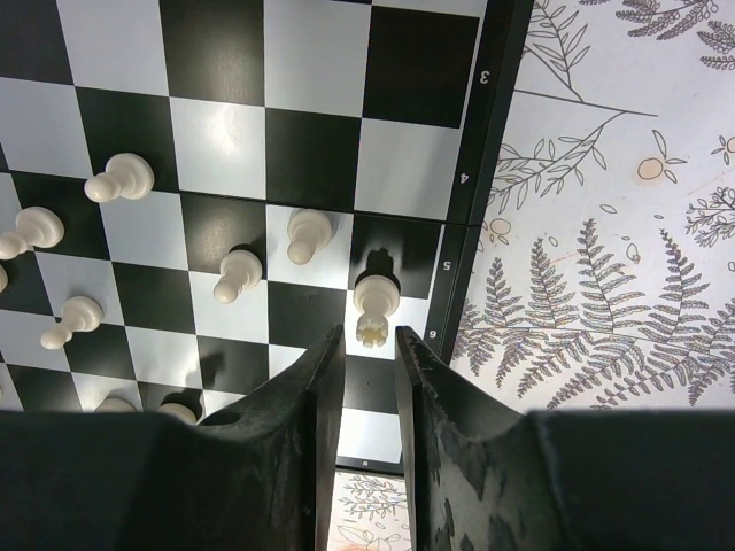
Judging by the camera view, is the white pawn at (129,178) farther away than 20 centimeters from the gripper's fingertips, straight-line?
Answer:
No.
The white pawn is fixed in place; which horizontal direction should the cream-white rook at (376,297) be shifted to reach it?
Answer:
Left.
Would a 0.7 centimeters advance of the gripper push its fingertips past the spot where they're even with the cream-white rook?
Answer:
No.
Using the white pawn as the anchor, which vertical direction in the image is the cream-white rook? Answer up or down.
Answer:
Down.
